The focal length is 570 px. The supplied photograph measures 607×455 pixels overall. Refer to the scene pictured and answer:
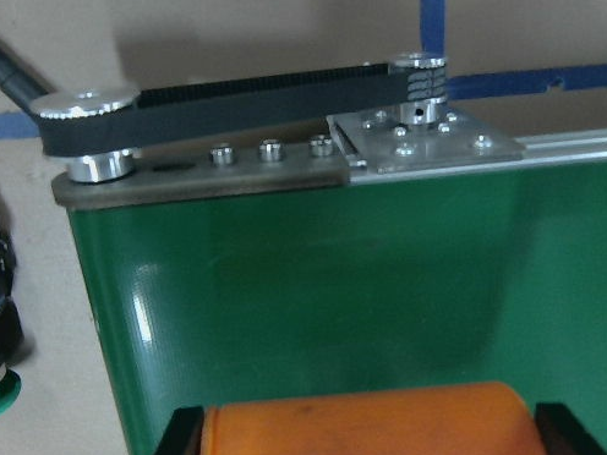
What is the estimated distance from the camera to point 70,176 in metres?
0.16

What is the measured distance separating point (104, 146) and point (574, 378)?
0.18 metres

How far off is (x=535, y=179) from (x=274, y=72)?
0.10 metres

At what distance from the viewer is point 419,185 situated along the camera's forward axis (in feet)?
0.54

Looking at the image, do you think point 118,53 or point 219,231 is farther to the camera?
point 118,53

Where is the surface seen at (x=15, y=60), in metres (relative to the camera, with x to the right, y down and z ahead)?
(-0.101, -0.059, 0.202)

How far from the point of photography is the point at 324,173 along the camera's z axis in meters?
0.16

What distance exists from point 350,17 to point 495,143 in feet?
0.25

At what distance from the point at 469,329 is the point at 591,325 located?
0.04m

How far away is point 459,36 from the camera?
218 millimetres

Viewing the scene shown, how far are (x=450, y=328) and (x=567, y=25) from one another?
133 millimetres

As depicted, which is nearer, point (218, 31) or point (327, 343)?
point (327, 343)

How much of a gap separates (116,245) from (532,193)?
12.3 centimetres

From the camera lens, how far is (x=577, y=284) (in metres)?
0.19

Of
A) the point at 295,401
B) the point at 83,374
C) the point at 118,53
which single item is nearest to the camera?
the point at 295,401

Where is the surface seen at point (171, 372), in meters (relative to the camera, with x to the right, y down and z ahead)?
(-0.041, 0.045, 0.179)

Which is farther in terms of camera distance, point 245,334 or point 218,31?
point 218,31

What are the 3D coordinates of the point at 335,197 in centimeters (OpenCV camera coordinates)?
(0.9, -0.9, 16.1)

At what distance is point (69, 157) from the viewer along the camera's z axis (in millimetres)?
148

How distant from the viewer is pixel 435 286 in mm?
179

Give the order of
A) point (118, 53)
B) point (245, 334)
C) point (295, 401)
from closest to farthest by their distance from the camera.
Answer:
point (295, 401), point (245, 334), point (118, 53)

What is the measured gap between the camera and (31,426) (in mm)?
268

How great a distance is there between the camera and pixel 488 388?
0.16 meters
